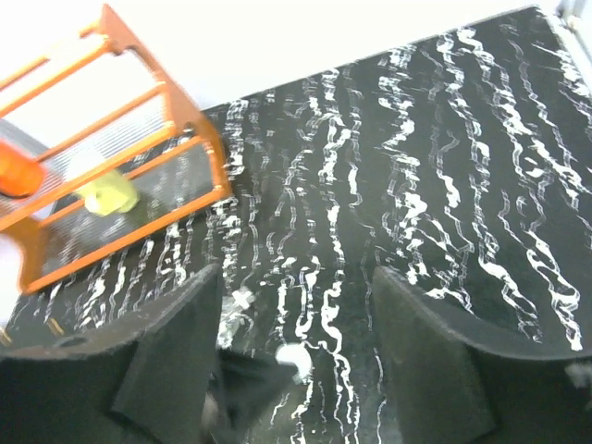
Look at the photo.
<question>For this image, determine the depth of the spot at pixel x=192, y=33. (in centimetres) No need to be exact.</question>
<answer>67 cm, roughly.</answer>
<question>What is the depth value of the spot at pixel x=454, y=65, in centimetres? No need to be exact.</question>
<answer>Roughly 62 cm from the viewpoint.</answer>
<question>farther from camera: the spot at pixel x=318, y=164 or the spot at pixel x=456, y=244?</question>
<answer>The farther one is the spot at pixel x=318, y=164.</answer>
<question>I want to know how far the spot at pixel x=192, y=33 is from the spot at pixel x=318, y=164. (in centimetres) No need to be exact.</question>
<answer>That's roughly 35 cm.</answer>
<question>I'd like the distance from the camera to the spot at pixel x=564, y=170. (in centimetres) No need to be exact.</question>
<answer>Looks like 47 cm.</answer>
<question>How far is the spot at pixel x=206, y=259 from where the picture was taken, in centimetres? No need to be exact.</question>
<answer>That's 63 cm.</answer>
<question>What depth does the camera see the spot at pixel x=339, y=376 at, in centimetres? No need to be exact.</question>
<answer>Estimated at 46 cm.</answer>
